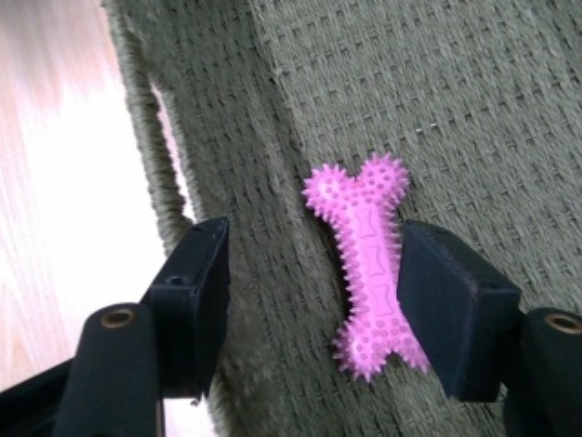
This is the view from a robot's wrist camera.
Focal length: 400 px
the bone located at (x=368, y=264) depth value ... 0.205 m
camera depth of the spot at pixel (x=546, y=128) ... 0.236 m
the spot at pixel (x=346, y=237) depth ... 0.213 m
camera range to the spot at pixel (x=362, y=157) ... 0.247 m
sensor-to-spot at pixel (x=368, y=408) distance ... 0.221 m
